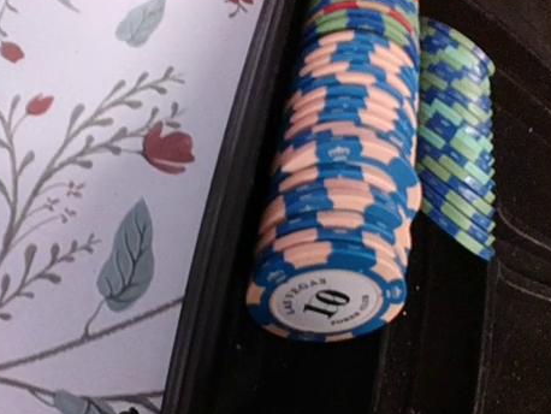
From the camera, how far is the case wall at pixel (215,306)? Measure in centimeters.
8.7 cm
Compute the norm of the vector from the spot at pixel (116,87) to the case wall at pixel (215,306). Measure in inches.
3.0 in
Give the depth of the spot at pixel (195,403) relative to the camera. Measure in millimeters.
80 mm
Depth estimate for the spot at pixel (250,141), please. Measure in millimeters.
98 mm
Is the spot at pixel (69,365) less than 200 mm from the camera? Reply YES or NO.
YES
